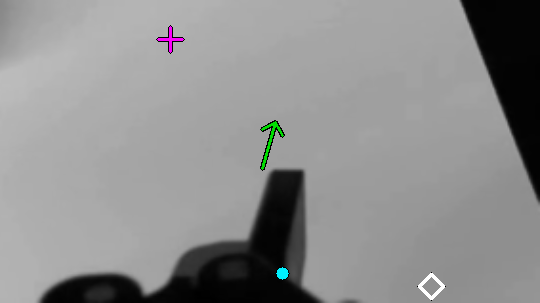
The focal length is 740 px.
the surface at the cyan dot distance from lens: 5 inches.
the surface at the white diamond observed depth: 18 inches.
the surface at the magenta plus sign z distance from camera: 16 inches.
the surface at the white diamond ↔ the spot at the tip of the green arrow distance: 5 inches.
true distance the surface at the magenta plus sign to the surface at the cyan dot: 12 inches.
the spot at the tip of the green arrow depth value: 17 inches.
